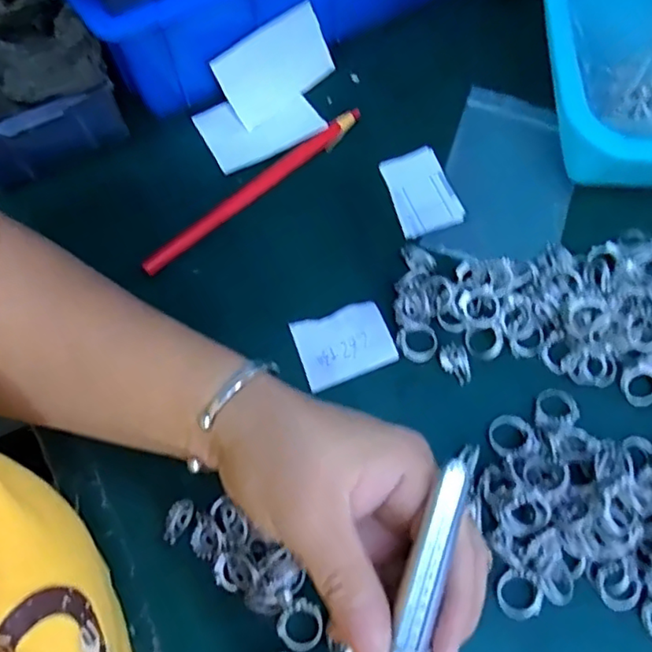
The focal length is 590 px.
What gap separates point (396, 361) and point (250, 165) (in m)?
0.154

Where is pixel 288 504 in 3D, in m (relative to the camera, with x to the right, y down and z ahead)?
(-0.013, 0.064, 0.211)

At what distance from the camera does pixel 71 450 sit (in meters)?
0.314

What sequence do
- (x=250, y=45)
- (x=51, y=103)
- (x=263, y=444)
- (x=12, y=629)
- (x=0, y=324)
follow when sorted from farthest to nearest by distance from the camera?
(x=250, y=45), (x=51, y=103), (x=0, y=324), (x=263, y=444), (x=12, y=629)

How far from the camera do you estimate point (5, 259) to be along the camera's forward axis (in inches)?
10.08

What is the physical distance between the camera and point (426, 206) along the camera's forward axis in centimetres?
36.4

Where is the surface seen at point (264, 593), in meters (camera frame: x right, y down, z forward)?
(-0.029, 0.125, 0.276)

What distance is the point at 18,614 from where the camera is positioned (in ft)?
0.584

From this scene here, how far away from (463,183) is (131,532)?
27.4cm

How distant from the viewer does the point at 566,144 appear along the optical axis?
0.369 m

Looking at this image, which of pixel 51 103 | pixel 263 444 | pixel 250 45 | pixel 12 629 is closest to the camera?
pixel 12 629

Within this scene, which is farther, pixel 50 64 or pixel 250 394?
pixel 50 64

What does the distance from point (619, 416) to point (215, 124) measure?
0.989 ft

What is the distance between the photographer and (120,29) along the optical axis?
309 millimetres

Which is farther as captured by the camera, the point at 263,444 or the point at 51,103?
the point at 51,103

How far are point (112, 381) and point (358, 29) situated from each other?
29.2cm

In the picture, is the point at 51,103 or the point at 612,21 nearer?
the point at 51,103

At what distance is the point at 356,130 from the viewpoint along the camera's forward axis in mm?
384

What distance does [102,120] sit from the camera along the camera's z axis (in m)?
0.346

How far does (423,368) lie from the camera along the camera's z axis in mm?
335

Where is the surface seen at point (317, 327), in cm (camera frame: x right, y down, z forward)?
(-0.5, 0.1, 34.0)

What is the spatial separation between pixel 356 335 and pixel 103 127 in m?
0.194
